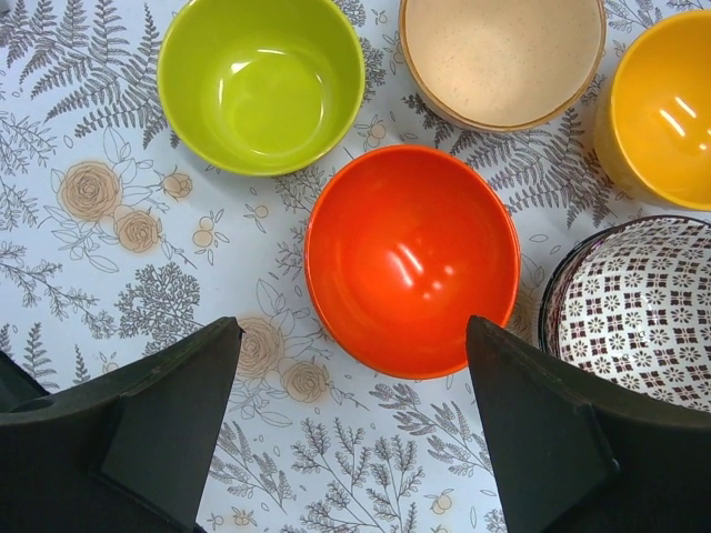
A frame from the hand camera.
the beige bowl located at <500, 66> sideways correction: right by 9.4 centimeters
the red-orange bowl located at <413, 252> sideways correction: right by 3.4 centimeters
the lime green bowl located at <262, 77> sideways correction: left by 5.9 centimeters
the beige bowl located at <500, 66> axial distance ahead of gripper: 20.2 centimeters
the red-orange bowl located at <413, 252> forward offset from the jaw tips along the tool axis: 8.6 centimeters
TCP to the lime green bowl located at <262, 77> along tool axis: 19.3 centimeters
